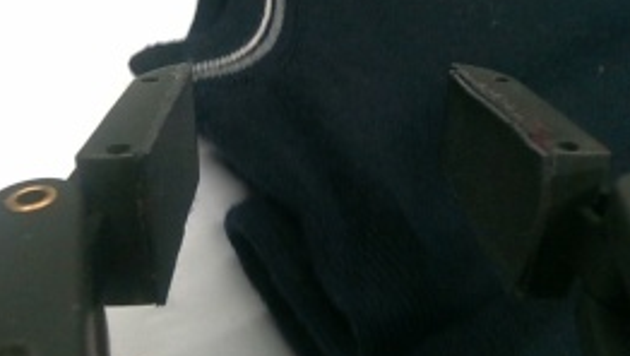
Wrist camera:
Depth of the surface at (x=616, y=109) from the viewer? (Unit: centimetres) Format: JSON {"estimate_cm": 20.8}
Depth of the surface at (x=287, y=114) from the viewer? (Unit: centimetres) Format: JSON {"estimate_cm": 16.7}
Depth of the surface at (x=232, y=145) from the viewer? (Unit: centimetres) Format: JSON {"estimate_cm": 15.8}
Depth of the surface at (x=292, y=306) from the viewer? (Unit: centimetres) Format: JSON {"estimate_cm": 13.2}
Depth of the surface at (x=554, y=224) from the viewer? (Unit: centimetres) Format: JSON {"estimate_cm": 8.4}
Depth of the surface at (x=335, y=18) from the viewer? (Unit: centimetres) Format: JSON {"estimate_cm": 20.0}
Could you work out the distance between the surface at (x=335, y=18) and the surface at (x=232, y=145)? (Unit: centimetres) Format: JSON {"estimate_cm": 7.4}
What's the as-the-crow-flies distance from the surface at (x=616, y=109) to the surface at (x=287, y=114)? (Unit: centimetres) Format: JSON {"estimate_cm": 13.4}
